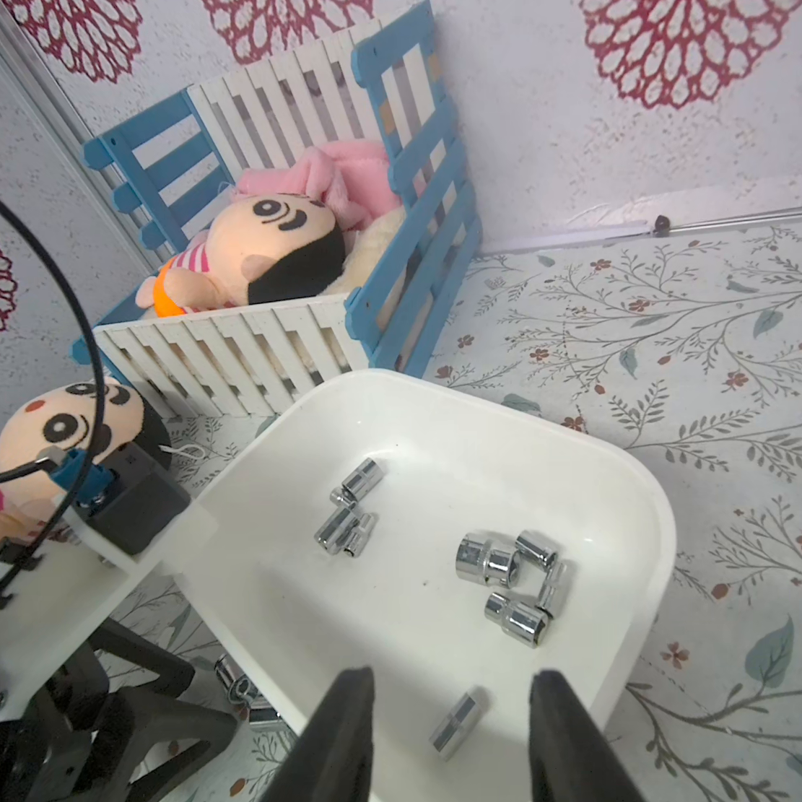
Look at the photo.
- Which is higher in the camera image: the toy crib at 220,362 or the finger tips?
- the toy crib at 220,362
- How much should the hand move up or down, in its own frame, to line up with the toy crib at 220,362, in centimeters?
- down: 5.2 cm
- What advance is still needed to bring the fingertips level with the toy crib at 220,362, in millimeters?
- 327 mm
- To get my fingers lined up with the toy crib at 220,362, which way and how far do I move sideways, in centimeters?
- left: 19.6 cm
